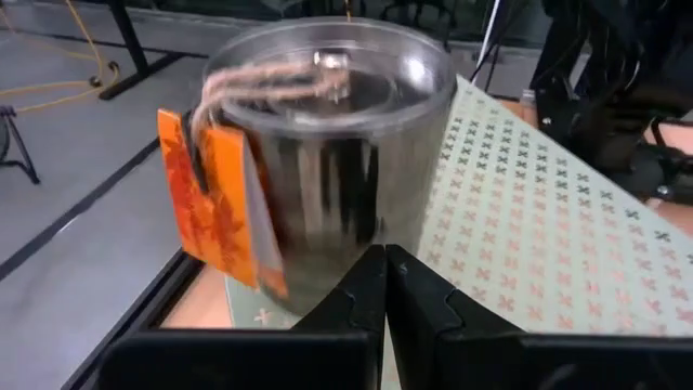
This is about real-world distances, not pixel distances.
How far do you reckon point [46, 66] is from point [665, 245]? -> Roughly 140.7 inches
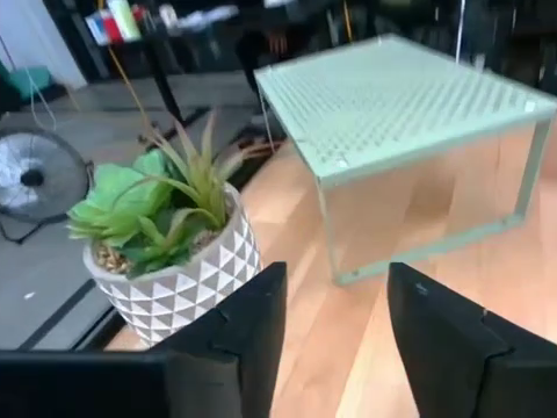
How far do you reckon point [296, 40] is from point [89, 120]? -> Roughly 98.3 inches
